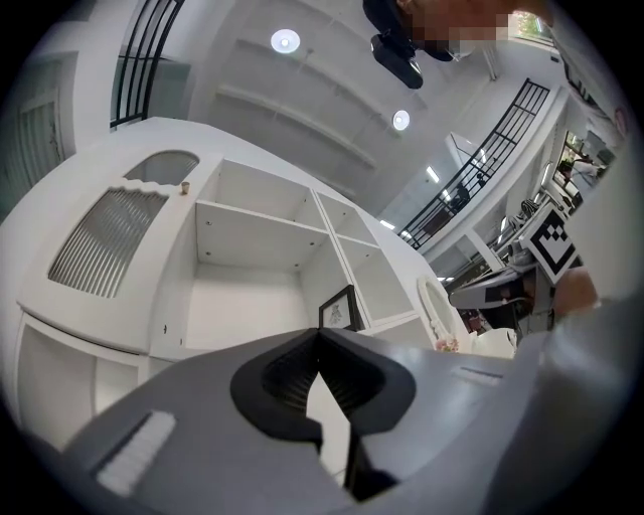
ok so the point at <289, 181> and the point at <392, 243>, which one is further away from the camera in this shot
The point at <392, 243>.

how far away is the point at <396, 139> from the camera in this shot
10.3 ft.

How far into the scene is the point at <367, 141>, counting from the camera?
10.6 ft.

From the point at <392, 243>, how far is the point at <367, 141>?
10.6 ft.

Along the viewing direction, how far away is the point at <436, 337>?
3.0 ft.

